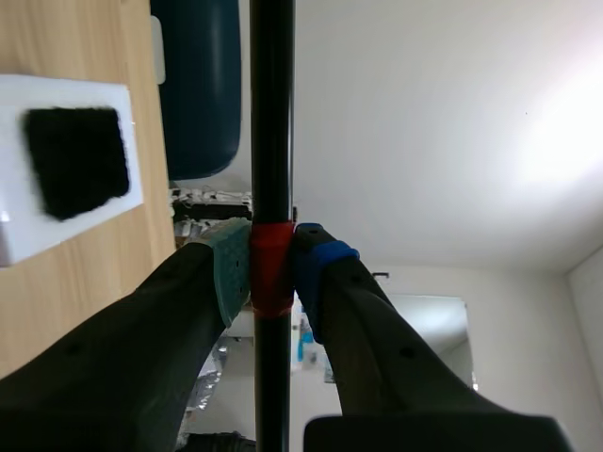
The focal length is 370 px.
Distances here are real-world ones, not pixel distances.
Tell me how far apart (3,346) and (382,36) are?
1.31 meters

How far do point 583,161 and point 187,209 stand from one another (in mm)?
1985

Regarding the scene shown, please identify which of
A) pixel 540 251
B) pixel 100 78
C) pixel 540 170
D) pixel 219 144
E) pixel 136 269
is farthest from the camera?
pixel 540 251

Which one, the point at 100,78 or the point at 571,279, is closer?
the point at 100,78

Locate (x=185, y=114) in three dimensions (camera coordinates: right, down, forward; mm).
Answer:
(-212, -190, 637)

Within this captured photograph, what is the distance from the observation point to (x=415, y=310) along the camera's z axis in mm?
2584

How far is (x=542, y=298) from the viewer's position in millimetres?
2527

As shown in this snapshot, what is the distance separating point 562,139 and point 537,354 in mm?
1537

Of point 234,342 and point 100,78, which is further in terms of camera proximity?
point 234,342

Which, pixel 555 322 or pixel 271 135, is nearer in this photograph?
pixel 271 135

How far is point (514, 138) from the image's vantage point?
1.59 metres

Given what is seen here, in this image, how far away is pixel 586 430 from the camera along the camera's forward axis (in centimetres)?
223.0

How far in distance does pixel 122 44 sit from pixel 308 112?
1.15m

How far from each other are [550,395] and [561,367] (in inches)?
7.53

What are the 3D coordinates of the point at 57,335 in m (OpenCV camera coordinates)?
(-0.250, 0.112, 0.365)

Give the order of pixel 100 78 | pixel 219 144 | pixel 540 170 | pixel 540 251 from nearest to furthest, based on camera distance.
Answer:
1. pixel 100 78
2. pixel 219 144
3. pixel 540 170
4. pixel 540 251

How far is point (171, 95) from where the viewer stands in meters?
0.62

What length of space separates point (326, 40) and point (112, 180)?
1173mm

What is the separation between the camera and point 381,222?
2158 millimetres

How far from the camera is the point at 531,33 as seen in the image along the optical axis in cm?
122.1

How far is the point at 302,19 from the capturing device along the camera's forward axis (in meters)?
1.23

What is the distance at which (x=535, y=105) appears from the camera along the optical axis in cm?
144.6

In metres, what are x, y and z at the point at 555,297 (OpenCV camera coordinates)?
(1.722, 0.508, 2.530)
